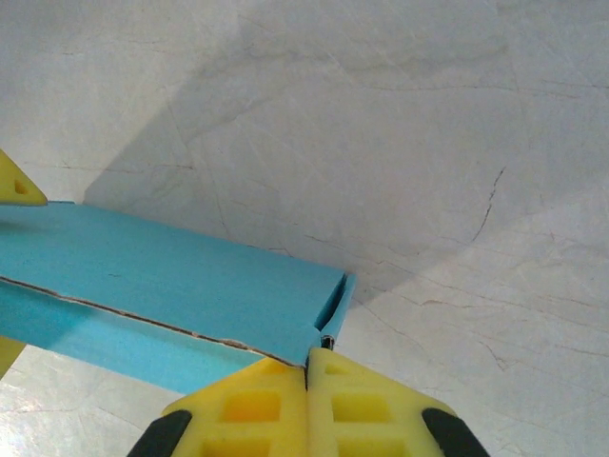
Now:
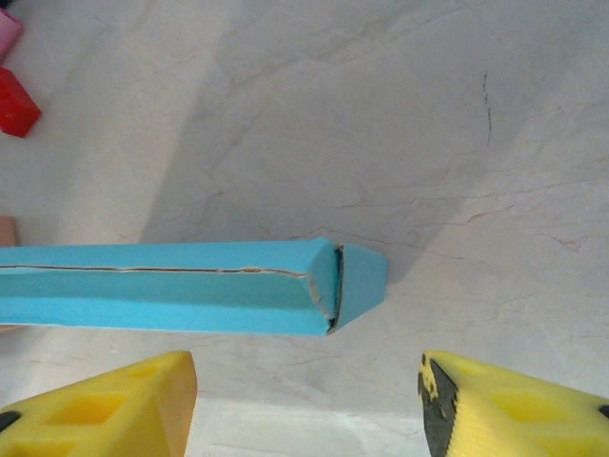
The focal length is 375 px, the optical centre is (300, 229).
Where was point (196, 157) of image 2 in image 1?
[177, 115]
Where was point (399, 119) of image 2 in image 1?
[402, 175]
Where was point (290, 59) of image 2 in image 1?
[319, 56]
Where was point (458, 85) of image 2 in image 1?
[473, 168]
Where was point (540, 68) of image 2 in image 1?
[553, 188]
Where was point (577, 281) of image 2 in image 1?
[491, 394]
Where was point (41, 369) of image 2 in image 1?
out of view
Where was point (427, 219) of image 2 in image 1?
[387, 285]
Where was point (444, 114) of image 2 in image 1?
[447, 191]
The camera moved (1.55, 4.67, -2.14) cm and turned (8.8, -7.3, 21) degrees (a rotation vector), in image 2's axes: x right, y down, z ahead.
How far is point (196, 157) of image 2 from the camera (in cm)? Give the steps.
In image 1: (177, 115)
Lens distortion: small
Without the rotation = (177, 115) rotated by (-8.8, 7.3, -21) degrees = (209, 217)
Disparity in y = 217 - 157 = 60 px
Pixels from centre = 217 - 229 = -12 px
Depth = (focal length * move down - pixels from centre * move ahead) / disparity = (375 * 4.67 - (-12) * (-2.14)) / 60 = (1751.25 - 25.68) / 60 = 1725.57 / 60 = 28.8 cm
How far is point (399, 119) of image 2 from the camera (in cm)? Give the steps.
In image 1: (402, 175)
Lens distortion: small
Without the rotation = (402, 175) rotated by (-8.8, 7.3, -21) degrees = (435, 188)
Disparity in y = 188 - 119 = 69 px
Pixels from centre = 188 - 229 = -41 px
Depth = (focal length * move down - pixels from centre * move ahead) / disparity = (375 * 4.67 - (-41) * (-2.14)) / 69 = (1751.25 - 87.74) / 69 = 1663.51 / 69 = 24.1 cm
